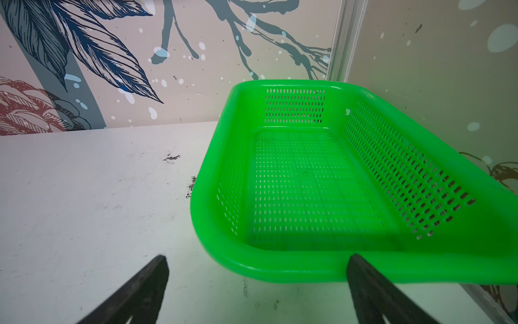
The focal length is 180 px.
Prompt: Say whether the arm needs to shift left or right to align with the green basket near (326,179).
Response: right

Prompt: What's the remaining forward stroke to the green basket? I need it in centimetres. Leave out the unit.
Response: 18.8

